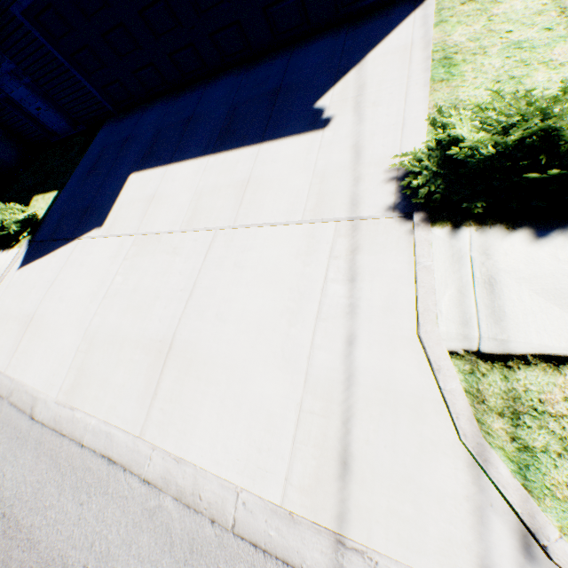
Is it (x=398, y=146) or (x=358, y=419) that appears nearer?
(x=358, y=419)

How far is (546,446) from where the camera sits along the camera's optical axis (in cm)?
208

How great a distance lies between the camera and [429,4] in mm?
4988

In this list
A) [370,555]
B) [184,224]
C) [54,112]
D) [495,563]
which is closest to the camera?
[495,563]

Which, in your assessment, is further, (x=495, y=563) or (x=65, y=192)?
(x=65, y=192)

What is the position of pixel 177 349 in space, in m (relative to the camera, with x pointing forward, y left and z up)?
(4.00, 1.49, -0.92)

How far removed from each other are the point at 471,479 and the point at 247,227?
394cm

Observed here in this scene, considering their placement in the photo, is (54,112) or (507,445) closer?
(507,445)

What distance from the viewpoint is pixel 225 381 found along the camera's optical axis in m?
3.49

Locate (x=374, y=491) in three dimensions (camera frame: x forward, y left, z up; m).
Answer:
(2.44, -0.77, -1.78)

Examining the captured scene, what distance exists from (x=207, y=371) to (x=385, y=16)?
23.3ft

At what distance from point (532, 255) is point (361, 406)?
2.13 metres

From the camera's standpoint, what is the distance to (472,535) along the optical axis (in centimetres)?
210

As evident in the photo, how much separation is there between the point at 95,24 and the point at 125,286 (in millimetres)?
6992

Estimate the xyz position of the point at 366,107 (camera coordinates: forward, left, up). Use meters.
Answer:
(4.57, -1.32, 2.83)

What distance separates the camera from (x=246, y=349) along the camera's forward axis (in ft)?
11.6

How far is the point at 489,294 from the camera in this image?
8.71ft

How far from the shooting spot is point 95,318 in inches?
201

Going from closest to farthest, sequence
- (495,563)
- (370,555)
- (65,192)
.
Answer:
1. (495,563)
2. (370,555)
3. (65,192)

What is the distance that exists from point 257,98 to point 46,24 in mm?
6293

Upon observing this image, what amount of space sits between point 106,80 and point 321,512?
11506 mm

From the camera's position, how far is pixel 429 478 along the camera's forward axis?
2.32 metres

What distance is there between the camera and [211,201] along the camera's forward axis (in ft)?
17.2
